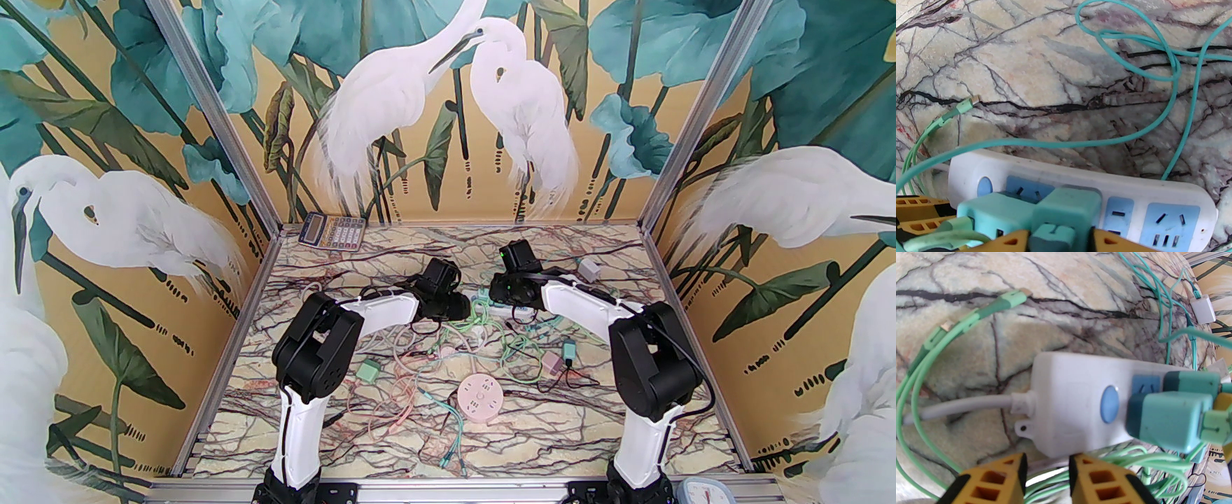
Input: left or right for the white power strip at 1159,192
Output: right
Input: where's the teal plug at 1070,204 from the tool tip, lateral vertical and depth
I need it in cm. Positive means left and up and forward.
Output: -0.1, +0.3, +0.7
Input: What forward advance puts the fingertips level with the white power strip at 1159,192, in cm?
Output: 2.7
